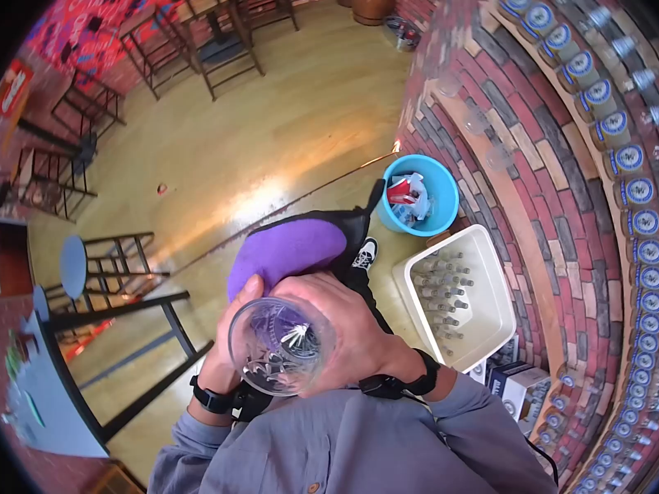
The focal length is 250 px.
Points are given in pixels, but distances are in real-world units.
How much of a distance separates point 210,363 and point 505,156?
954 millimetres

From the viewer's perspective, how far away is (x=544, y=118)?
1.473 feet

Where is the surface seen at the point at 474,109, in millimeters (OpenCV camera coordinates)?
(494, -489, 680)

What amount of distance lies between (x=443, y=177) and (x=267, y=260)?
1051mm

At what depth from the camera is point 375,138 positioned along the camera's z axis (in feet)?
4.862

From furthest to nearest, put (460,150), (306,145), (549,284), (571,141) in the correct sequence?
(306,145) > (460,150) > (549,284) > (571,141)

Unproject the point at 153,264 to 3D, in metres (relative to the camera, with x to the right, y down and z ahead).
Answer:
(-1.240, 0.111, 1.458)

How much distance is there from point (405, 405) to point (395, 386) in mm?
68

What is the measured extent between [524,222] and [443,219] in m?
0.437

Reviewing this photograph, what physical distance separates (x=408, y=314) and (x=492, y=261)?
533 millimetres

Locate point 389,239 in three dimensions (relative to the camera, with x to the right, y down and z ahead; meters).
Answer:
(0.304, -0.041, 1.263)

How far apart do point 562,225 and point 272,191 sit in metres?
1.442

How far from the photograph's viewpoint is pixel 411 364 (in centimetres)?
24.0

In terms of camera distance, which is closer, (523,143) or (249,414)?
(249,414)

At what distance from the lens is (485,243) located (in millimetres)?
1007

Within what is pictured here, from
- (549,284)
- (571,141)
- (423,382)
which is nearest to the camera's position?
(423,382)

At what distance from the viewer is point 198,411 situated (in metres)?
0.234

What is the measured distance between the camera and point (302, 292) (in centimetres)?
20.2

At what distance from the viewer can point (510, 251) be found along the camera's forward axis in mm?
897

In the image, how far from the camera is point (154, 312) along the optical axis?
1002 mm

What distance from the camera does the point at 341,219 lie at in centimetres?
21.8

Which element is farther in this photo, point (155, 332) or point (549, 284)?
point (155, 332)

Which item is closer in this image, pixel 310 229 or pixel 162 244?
pixel 310 229
